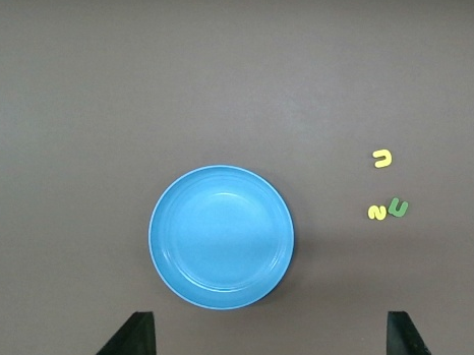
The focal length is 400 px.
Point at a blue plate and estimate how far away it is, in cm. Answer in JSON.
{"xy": [220, 225], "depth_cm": 55.6}
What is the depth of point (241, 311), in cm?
56.3
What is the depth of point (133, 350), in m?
0.130
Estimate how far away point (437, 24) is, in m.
0.552
